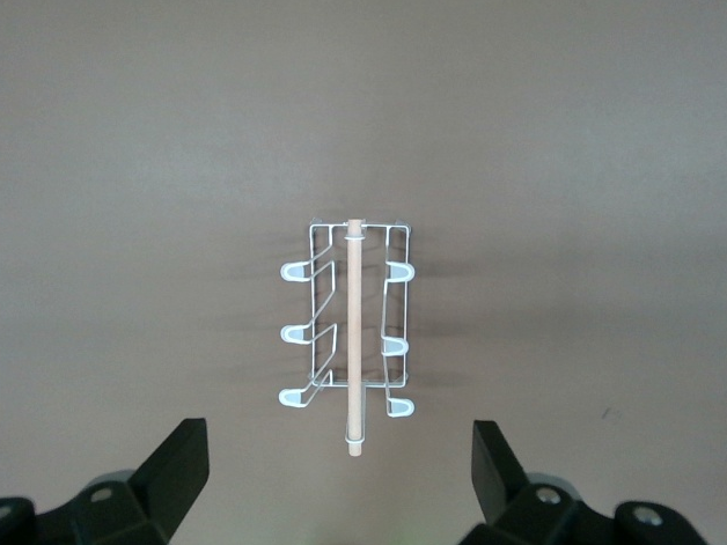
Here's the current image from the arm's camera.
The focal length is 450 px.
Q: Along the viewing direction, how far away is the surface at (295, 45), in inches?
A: The camera is 22.8 inches from the surface at (295, 45).
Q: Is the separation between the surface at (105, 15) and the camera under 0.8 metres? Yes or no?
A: Yes.
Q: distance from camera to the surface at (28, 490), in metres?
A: Approximately 0.688 metres.
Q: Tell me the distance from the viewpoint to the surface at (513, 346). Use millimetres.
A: The depth is 631 millimetres.
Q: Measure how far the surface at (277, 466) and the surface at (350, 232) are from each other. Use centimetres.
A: Close to 42.4 centimetres.
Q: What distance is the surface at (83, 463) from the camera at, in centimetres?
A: 67.9 centimetres, roughly.
